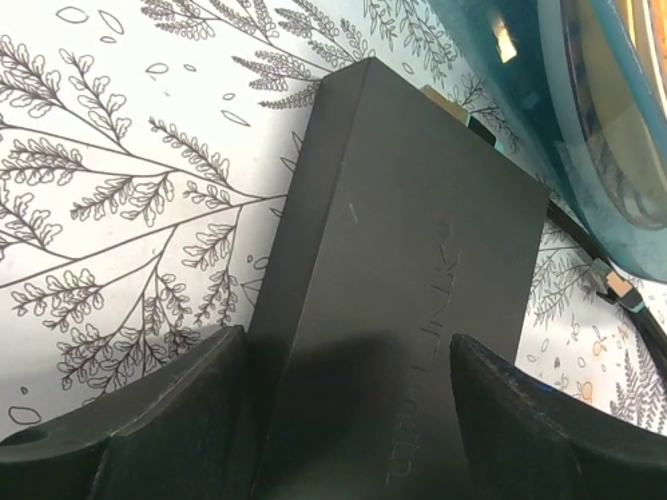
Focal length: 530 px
Prompt: How far off is the point at x=472, y=44 from the point at x=404, y=111? Report lengths in centimetres. Roughly is fine. Reply in plain English.
Response: Straight-line distance, the point at x=404, y=111 to the point at x=472, y=44: 6 centimeters.

Prompt: Work out how far the point at x=154, y=40 is from the point at x=361, y=477. Report lengths in centimetres. Roughly is fine. Answer in a sentence.
Response: The vector from the point at x=154, y=40 to the point at x=361, y=477 has a length of 13 centimeters.

Prompt: Length of the straight line joining the point at x=91, y=100 and the point at x=6, y=485? Report lengths in centimetres. Roughly is fine. Reply in plain English.
Response: Straight-line distance, the point at x=91, y=100 to the point at x=6, y=485: 11 centimeters.

